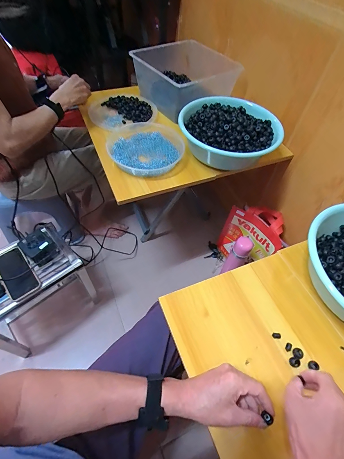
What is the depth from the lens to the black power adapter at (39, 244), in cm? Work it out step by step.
Opposite edges: (29, 233), (49, 262)
Actual size across the view ≈ 10.0 cm
Size in pixels = √((49 - 29)² + (262 - 233)²) = 35 px
Focal length ≈ 240 px
Distance = focal length × actual size / size in pixels = 240 × 10.0 / 35 = 68.6 cm
